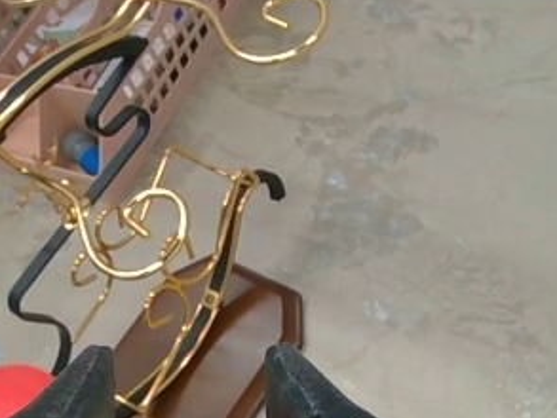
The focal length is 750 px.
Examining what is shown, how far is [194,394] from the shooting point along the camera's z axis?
0.563 meters

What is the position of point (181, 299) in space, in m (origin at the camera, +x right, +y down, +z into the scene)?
(-0.081, 0.075, 0.611)

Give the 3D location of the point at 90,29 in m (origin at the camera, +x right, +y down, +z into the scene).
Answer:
(-0.196, -0.185, 0.773)

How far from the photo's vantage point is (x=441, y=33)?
2.373ft

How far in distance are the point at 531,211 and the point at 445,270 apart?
7.9 centimetres

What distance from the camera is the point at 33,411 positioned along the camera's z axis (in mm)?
98

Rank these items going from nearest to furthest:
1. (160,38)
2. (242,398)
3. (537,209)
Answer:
(242,398)
(537,209)
(160,38)

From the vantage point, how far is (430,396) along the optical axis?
0.528m

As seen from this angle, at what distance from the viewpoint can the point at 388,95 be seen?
2.290 feet

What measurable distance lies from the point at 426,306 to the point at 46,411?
491 millimetres

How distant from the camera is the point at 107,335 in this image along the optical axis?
63.6cm

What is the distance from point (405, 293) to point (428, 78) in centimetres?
21.7

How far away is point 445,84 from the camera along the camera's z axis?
68.7 centimetres

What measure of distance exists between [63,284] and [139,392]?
0.171m

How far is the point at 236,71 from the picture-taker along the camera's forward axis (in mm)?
774

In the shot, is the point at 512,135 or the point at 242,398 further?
the point at 512,135

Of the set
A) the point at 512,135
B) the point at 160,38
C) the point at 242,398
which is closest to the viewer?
the point at 242,398

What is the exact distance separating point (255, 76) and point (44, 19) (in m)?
0.248

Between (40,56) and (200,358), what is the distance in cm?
40.2

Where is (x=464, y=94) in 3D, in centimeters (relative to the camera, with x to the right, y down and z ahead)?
(15.8, -9.7, 67.5)

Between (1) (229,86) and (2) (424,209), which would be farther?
(1) (229,86)

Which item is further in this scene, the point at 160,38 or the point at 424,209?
the point at 160,38

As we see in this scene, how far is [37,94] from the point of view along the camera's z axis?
38.5 centimetres
